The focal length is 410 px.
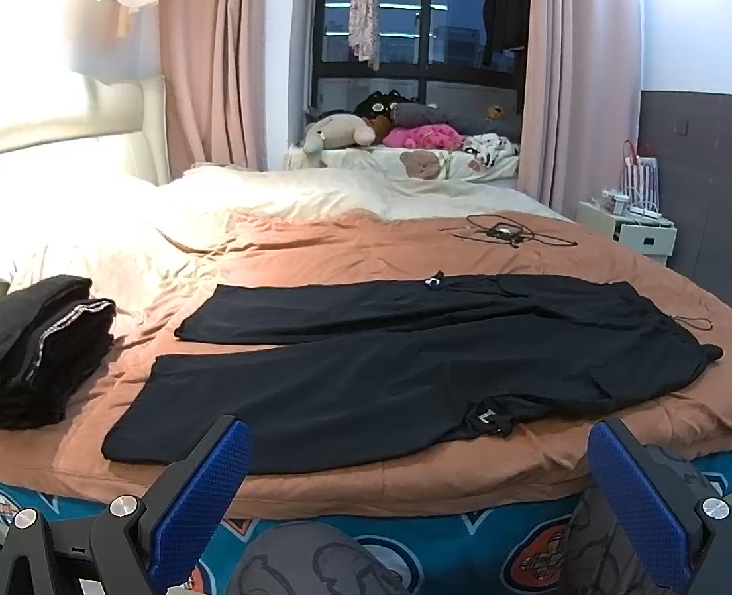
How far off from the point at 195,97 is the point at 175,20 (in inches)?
16.41

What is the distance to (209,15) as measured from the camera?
1.429 meters

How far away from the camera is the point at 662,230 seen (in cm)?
154.9

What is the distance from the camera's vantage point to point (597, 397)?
0.431 meters

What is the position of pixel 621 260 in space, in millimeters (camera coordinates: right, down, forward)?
(664, -100, 917)

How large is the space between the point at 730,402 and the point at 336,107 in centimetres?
267.0

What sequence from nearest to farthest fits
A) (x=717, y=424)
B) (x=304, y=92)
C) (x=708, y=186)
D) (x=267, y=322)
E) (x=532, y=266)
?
(x=717, y=424)
(x=267, y=322)
(x=532, y=266)
(x=708, y=186)
(x=304, y=92)

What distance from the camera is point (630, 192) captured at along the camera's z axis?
172.4 centimetres

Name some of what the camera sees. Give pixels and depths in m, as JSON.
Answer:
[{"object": "black pants", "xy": [413, 364], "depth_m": 0.535}]

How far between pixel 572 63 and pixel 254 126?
5.139 ft

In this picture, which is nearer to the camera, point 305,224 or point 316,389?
point 316,389

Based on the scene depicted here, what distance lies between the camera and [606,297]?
0.707m

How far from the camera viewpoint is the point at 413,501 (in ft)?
1.259

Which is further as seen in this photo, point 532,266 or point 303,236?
point 303,236

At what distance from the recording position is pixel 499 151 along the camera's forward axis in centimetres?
190.1

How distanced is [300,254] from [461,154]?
4.240ft

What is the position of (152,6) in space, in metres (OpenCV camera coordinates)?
(-0.984, -1.250, 1.265)

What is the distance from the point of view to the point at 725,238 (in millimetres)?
1268
